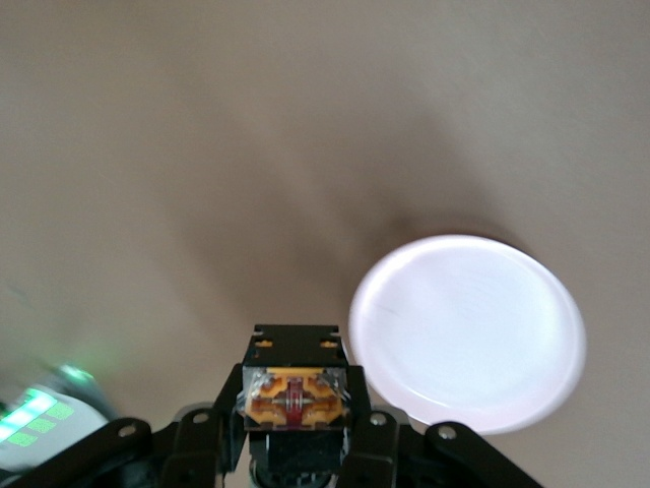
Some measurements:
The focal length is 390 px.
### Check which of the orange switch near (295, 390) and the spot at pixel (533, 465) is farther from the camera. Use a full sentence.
Comparing how far the orange switch near (295, 390) and the spot at pixel (533, 465) are from the camera, the farther is the spot at pixel (533, 465).

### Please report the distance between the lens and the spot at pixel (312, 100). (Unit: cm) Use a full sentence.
The range from the camera to the spot at pixel (312, 100) is 33.2 cm.

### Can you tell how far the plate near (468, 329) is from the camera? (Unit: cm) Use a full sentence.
From the look of it, the plate near (468, 329) is 34.4 cm from the camera.

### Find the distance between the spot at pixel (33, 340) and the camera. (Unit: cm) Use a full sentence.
The spot at pixel (33, 340) is at a depth of 52.9 cm.

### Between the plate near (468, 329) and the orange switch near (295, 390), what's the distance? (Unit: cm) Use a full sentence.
The orange switch near (295, 390) lies at a distance from the plate near (468, 329) of about 25.7 cm.

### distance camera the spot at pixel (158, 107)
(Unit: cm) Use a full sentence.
The camera depth at the spot at pixel (158, 107) is 37.7 cm.

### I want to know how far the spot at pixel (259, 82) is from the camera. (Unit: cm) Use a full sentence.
From the viewpoint of this photo, the spot at pixel (259, 82) is 34.1 cm away.

